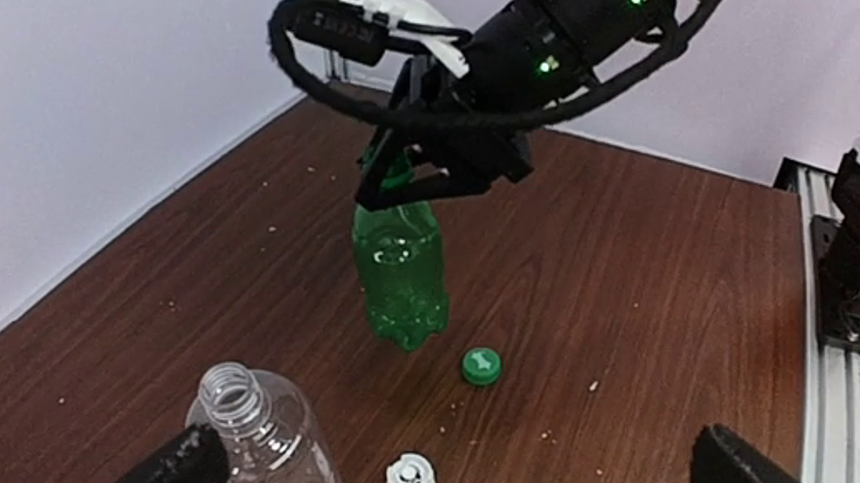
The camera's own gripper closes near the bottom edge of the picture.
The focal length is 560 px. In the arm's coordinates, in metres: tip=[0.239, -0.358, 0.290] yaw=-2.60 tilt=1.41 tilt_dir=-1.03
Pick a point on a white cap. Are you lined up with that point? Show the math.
White cap: pixel (409, 480)
Spot straight below the gripper: below the picture
Offset right in the picture ≈ -0.035 m
Offset up in the picture ≈ 0.116 m
Picture right, in the arm's axes = (cos(yaw), sin(yaw)) = (cos(-2.60), sin(-2.60)) = (-0.857, -0.516)
Picture up, in the arm's axes = (-sin(yaw), cos(yaw)) = (0.516, -0.857)
Move = offset right · picture right + offset up · picture up = -0.035 · (-0.857, -0.516) + 0.116 · (0.516, -0.857) = (0.090, -0.081) m
Goal = tip + move = (0.239, -0.358) + (0.090, -0.081) = (0.329, -0.439) m
Length of the move = √(0.090² + (-0.081)²) = 0.121 m
Lined up (within 0.02 m)? 0.121 ≥ 0.02, so no
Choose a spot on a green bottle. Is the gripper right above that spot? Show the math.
Green bottle: pixel (400, 282)
Spot straight below the gripper: below the picture
Offset right in the picture ≈ -0.041 m
Offset up in the picture ≈ 0.219 m
Picture right, in the arm's axes = (cos(yaw), sin(yaw)) = (cos(-2.60), sin(-2.60)) = (-0.857, -0.516)
Picture up, in the arm's axes = (-sin(yaw), cos(yaw)) = (0.516, -0.857)
Move = offset right · picture right + offset up · picture up = -0.041 · (-0.857, -0.516) + 0.219 · (0.516, -0.857) = (0.148, -0.167) m
Goal = tip + move = (0.239, -0.358) + (0.148, -0.167) = (0.387, -0.525) m
Length of the move = √(0.148² + (-0.167)²) = 0.223 m
Lined up (within 0.02 m)? 0.223 ≥ 0.02, so no
